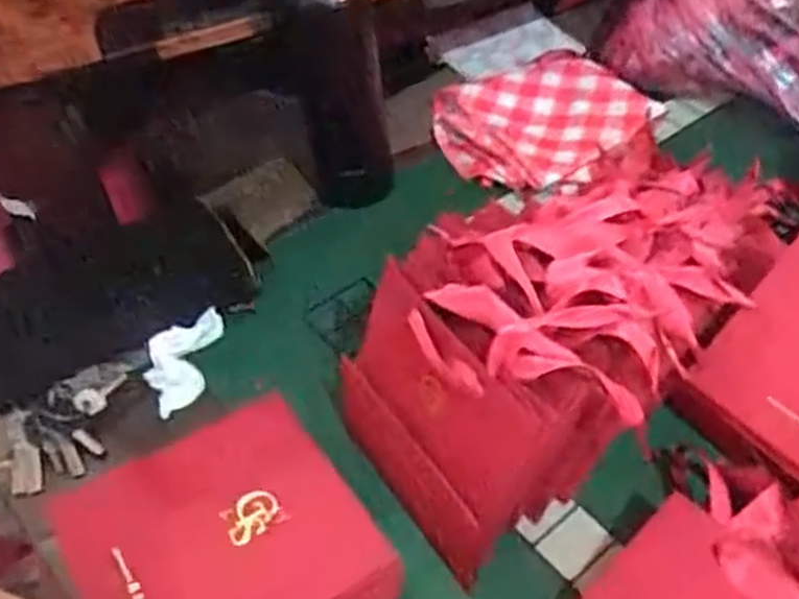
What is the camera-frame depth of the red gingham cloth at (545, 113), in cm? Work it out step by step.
Opposite edges: (447, 161), (650, 97)
True size across the view ≈ 19.5 cm
Size in pixels = sqrt((650 - 447)^2 + (161 - 97)^2) = 213 px
Focal length ≈ 820 px
Depth = focal length * true size / size in pixels = 820 * 19.5 / 213 = 75.1 cm
